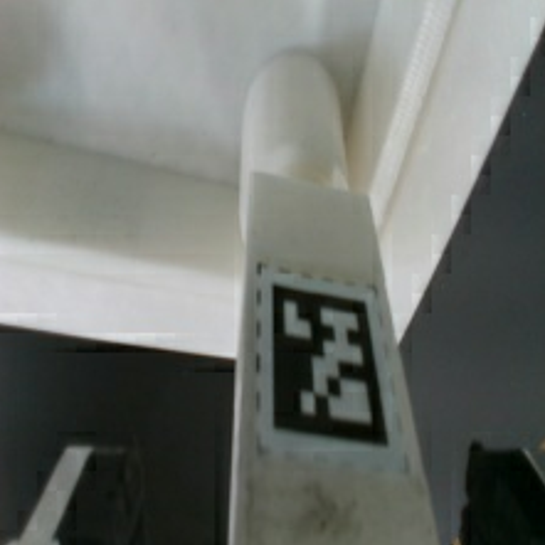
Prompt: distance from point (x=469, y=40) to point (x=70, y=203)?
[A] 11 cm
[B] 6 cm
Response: A

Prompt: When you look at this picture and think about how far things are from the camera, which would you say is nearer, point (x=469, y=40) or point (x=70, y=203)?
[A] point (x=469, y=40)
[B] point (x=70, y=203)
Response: A

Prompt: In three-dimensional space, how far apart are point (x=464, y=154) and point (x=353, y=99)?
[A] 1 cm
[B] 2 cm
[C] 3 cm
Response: C

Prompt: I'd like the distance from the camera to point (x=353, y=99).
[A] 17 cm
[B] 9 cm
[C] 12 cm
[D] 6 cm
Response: C

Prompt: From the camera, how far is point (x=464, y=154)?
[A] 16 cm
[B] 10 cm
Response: B

